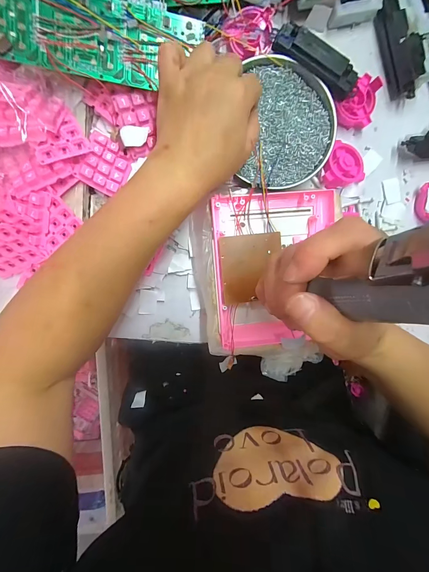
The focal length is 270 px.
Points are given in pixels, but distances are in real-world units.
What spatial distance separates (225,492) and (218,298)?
167 millimetres

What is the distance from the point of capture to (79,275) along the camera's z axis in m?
0.205

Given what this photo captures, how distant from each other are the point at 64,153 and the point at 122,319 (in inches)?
7.24

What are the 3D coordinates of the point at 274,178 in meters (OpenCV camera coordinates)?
(0.070, -0.124, 0.313)

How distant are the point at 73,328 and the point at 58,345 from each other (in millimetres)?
16

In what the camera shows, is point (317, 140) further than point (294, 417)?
No

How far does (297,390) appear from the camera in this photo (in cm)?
40.3

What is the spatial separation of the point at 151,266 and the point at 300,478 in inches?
9.62

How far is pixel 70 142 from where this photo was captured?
0.267 metres

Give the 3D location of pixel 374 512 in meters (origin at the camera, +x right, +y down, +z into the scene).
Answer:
(0.116, 0.165, 0.197)

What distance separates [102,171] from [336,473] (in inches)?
14.04

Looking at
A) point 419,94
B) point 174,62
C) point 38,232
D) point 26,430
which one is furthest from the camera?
point 419,94

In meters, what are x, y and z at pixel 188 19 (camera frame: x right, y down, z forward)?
(-0.025, -0.259, 0.263)

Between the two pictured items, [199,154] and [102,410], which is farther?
[102,410]

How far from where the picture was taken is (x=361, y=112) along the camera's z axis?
30.9 centimetres

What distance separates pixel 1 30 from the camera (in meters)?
0.235

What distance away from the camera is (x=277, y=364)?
1.065 feet

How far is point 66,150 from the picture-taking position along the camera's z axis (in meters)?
0.266

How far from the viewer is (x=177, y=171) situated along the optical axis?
222 mm

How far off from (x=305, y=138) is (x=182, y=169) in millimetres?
168

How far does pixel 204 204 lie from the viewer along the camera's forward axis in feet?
0.944

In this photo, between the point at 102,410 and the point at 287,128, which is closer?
the point at 287,128

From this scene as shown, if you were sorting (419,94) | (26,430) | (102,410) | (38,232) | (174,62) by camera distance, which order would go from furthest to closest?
(102,410) > (419,94) > (38,232) > (174,62) > (26,430)
